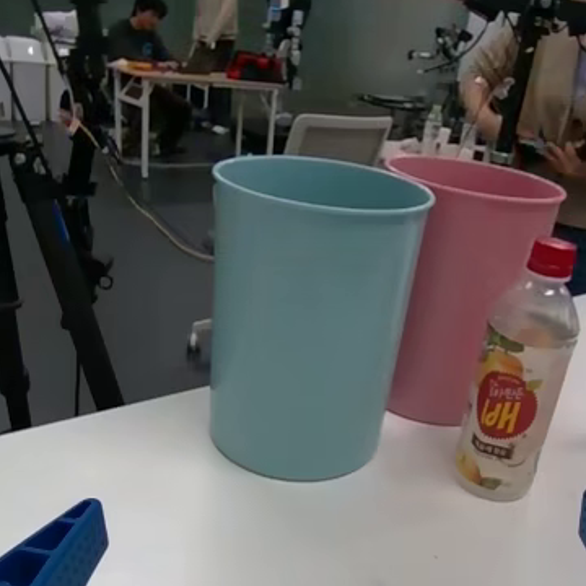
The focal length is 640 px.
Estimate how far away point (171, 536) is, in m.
0.396
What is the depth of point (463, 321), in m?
0.524
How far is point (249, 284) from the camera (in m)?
0.401
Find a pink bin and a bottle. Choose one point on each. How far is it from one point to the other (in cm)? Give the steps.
Pink bin: at (477, 233), depth ≈ 48.4 cm
Bottle: at (529, 345), depth ≈ 42.3 cm
Offset in the image plane ≈ 8.7 cm
Depth offset = 48.4 − 42.3 = 6.1 cm
Distance = √(offset in the image plane² + depth offset²) = √(8.7² + 6.1²) = 10.6 cm
